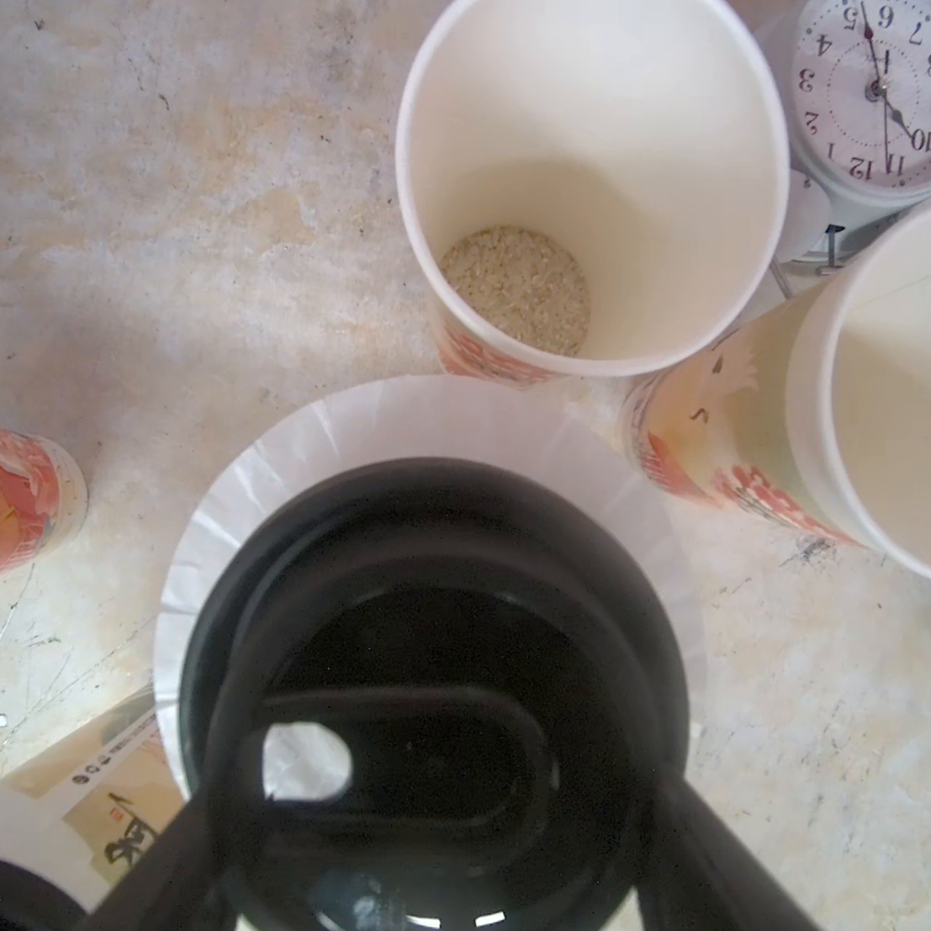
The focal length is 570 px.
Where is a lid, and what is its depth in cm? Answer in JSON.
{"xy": [431, 615], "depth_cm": 8.9}
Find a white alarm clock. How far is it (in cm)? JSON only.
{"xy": [885, 68], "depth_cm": 25.6}
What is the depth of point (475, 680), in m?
0.089
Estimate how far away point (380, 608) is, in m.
0.088
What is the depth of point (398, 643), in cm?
8.9
